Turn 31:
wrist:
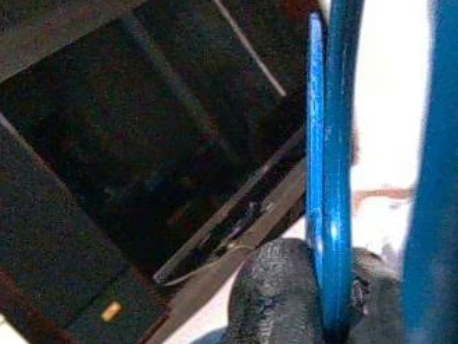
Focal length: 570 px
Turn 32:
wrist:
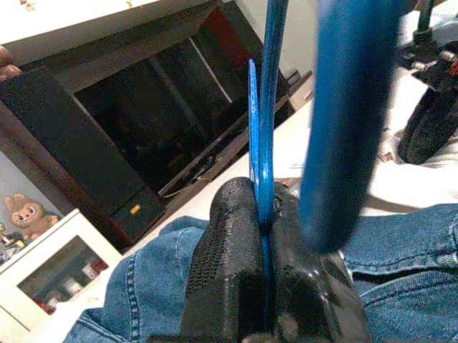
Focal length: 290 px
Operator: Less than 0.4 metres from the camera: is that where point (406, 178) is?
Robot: yep
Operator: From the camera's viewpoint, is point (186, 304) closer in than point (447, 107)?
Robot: yep
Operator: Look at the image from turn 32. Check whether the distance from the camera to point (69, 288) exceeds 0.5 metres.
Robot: yep
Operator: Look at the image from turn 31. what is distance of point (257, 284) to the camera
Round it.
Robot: Roughly 0.08 metres from the viewpoint.
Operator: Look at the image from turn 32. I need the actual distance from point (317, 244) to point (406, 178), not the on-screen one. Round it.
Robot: The distance is about 0.22 metres.
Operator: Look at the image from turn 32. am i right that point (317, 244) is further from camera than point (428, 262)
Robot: nope
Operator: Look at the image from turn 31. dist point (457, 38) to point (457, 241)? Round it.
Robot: Estimated: 0.02 metres.
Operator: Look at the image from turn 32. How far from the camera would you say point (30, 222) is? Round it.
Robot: Looks like 1.33 metres.
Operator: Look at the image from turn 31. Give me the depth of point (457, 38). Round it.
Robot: Looks like 0.06 metres.
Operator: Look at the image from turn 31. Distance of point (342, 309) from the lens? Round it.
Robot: It's roughly 0.07 metres from the lens.
